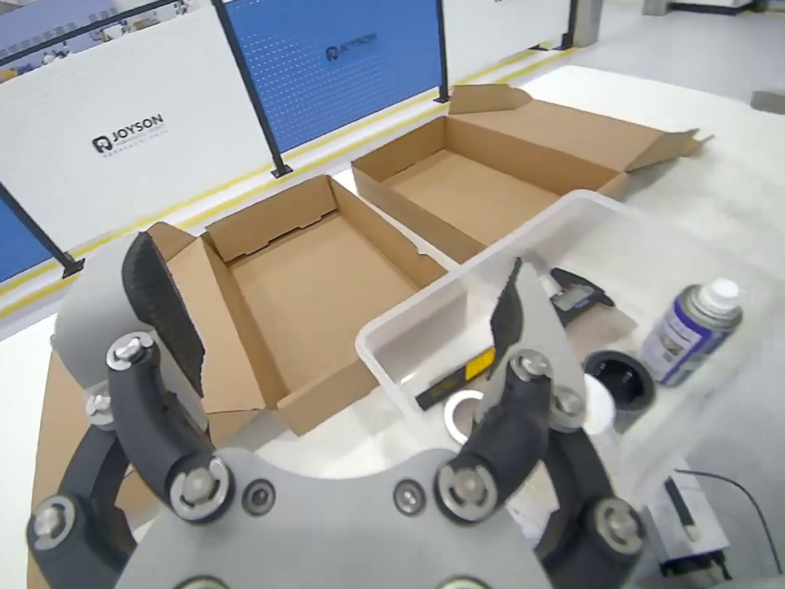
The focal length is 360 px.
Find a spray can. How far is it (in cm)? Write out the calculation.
Position in the image: (695, 327)
Edges: (670, 307), (714, 351)
Apparent size = sqrt((714 - 670)^2 + (351 - 307)^2) = 62 px
Actual size: about 4.5 cm
Distance from the camera = focal length * actual size / apparent size = 360 * 4.5 / 62 = 26.1 cm
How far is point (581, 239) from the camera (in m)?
0.399
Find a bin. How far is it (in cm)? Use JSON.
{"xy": [585, 209], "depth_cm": 37.4}
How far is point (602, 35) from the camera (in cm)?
331.7
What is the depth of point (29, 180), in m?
1.860
